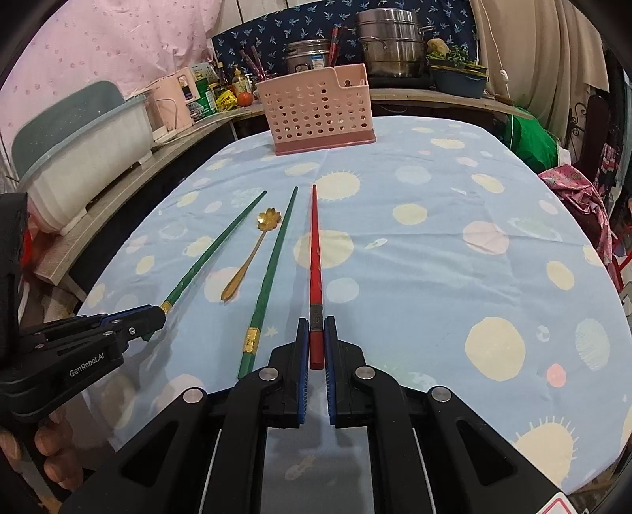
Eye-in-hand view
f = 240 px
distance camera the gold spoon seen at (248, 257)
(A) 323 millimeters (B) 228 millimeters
B
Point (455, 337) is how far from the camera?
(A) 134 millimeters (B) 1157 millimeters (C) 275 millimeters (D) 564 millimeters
A
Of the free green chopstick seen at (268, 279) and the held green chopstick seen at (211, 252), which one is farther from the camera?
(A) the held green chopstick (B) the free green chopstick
A
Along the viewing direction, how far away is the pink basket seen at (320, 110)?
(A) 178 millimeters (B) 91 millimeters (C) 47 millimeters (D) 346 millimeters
D
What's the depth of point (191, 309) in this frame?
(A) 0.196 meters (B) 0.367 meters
A
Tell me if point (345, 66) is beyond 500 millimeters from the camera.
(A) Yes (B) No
B
